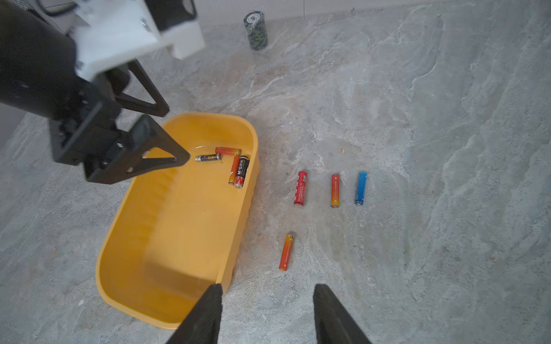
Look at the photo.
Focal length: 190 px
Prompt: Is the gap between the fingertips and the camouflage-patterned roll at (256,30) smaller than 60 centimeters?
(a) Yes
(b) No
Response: (a)

